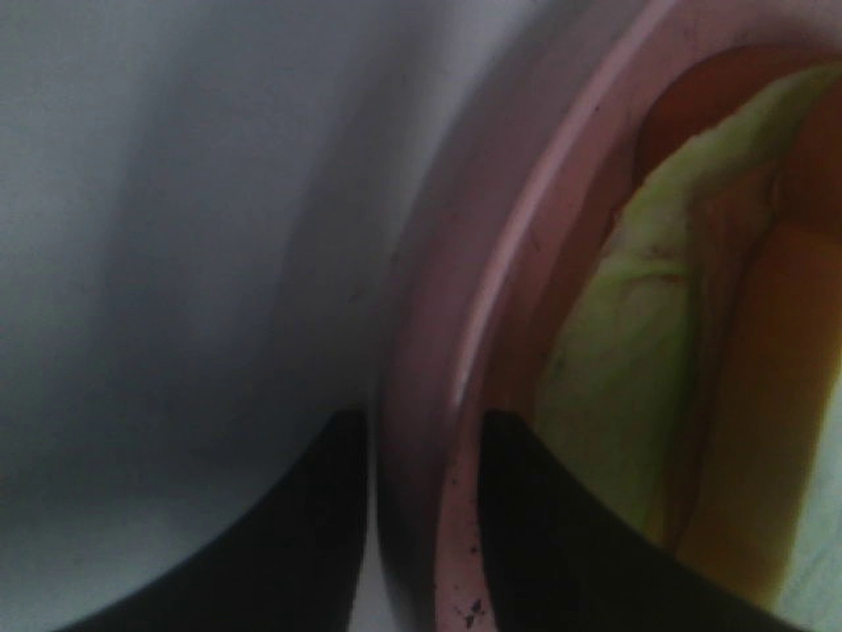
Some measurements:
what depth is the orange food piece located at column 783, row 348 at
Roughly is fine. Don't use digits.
one hundred sixteen millimetres
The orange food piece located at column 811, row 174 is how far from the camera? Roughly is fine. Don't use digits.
one hundred twelve millimetres
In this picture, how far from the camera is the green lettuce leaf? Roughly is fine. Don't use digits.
one hundred twenty-eight millimetres
